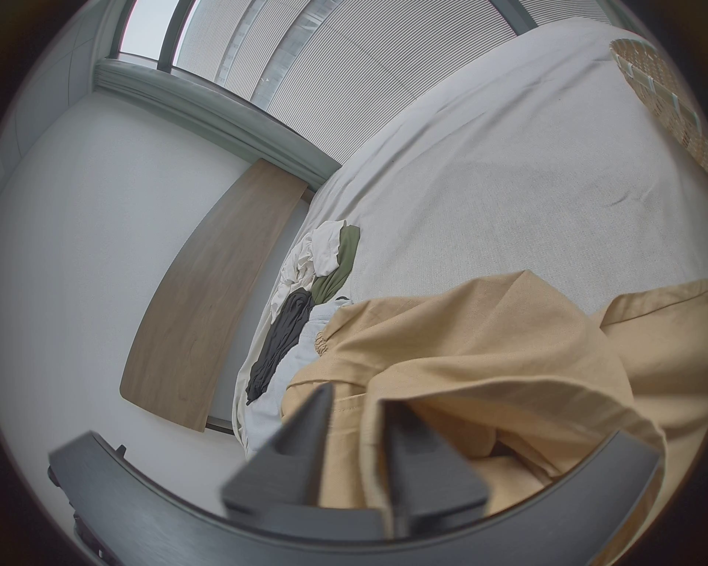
farther from camera (point (357, 376) vs point (335, 163)) = point (335, 163)
more distant: point (273, 261) or point (342, 313) = point (273, 261)
measured depth of point (399, 124) (centimetres) = 61
deeper object, point (262, 303) vs point (394, 126) = point (262, 303)
point (273, 261) to point (342, 313) dist (centimetres) = 85
